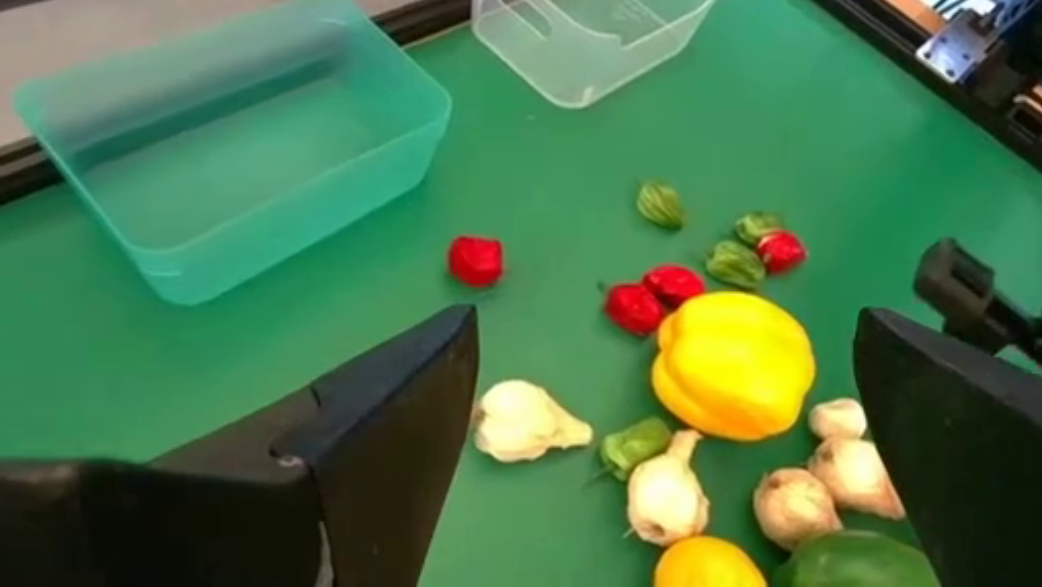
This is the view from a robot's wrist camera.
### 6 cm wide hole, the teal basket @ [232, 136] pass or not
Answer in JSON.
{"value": false}

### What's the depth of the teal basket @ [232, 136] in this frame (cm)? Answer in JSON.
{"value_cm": 40.8}

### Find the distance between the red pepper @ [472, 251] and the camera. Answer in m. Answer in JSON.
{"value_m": 0.391}

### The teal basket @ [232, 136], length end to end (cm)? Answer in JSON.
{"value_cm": 19.0}

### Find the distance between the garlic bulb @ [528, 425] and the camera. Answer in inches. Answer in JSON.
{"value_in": 13.2}

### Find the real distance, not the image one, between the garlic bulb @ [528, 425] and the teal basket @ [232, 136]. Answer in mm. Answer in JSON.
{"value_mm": 256}

